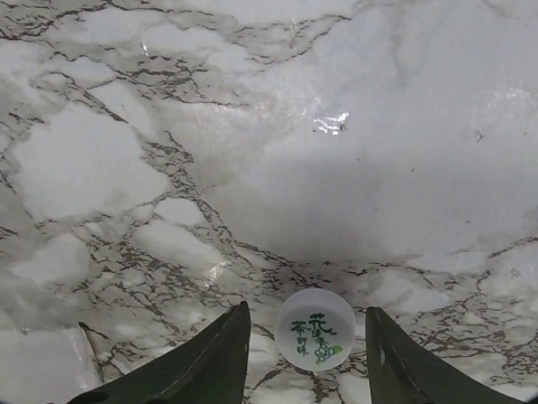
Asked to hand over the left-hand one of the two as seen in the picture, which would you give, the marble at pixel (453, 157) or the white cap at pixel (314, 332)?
The white cap.

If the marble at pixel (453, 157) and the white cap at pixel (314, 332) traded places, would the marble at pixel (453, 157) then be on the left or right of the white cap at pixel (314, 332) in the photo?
Left.

